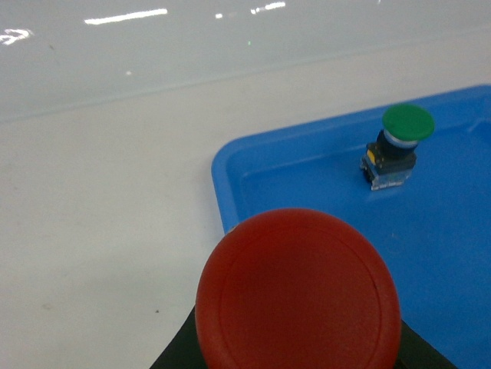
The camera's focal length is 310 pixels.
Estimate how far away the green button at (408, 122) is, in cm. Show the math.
Physical size: about 3.8 cm
Opposite edges: (383, 122), (433, 122)
Size in the image = 433 - 383 = 50 px
Depth = focal length * physical size / size in the image = 310 * 3.8 / 50 = 23.6 cm
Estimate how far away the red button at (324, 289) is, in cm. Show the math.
Physical size: about 4.2 cm
Opposite edges: (198, 289), (395, 289)
Size in the image = 395 - 198 = 197 px
Depth = focal length * physical size / size in the image = 310 * 4.2 / 197 = 6.6 cm
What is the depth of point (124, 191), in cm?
31.3
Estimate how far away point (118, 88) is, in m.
0.408
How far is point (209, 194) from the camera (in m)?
0.305
